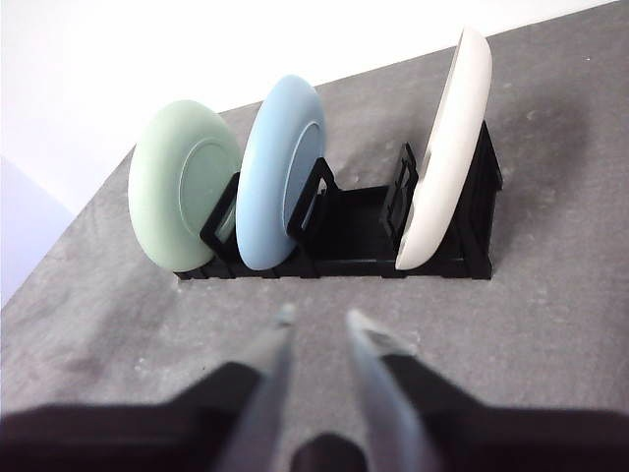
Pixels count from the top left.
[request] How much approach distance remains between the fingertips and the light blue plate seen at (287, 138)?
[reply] About 26.9 cm.
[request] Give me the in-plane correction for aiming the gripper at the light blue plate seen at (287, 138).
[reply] 2.9 cm left, then 1.2 cm up.
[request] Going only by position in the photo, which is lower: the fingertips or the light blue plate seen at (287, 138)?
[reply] The fingertips.
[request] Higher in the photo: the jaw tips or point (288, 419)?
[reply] The jaw tips.
